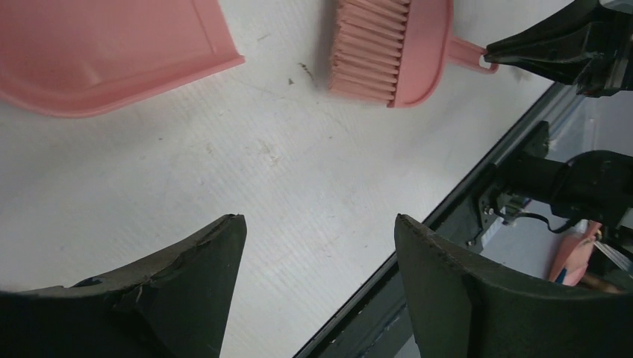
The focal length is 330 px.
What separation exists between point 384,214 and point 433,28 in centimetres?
18.6

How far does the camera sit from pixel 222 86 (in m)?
0.219

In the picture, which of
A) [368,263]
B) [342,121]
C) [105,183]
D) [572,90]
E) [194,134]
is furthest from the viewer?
[572,90]

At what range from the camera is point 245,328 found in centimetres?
28.8

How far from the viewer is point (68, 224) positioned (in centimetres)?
19.0

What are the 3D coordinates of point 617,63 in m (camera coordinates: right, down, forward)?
(0.199, -0.080, 0.215)

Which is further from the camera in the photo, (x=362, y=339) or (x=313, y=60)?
(x=362, y=339)

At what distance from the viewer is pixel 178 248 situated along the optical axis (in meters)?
0.099

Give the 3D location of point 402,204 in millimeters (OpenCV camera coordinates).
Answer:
(93, 25, 367)

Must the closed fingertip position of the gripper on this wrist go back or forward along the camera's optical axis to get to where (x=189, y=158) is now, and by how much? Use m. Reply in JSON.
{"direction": "forward", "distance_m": 0.071}

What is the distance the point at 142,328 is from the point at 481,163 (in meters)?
0.465

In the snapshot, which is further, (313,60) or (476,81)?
(476,81)

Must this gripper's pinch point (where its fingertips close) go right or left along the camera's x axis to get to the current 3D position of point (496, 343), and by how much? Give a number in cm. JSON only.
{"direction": "right", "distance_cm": 3.6}

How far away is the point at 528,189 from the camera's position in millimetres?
464

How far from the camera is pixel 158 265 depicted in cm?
8.7

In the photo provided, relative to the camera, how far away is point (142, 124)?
198 millimetres

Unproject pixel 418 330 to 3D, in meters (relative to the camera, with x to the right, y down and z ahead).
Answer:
(0.034, 0.052, 0.112)

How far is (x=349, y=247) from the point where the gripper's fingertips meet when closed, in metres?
0.195

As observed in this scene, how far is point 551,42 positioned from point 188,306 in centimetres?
30.9

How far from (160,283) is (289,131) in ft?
0.638

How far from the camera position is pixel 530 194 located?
465mm

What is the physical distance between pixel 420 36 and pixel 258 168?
17.3cm

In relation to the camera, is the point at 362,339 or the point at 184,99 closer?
the point at 184,99

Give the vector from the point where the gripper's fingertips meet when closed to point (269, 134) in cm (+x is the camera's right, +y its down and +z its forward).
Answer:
(-3.8, -5.5, 10.0)

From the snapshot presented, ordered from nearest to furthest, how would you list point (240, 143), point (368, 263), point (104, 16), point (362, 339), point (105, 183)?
point (104, 16), point (105, 183), point (240, 143), point (368, 263), point (362, 339)

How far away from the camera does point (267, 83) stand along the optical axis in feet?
0.780

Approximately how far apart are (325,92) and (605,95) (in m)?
0.215
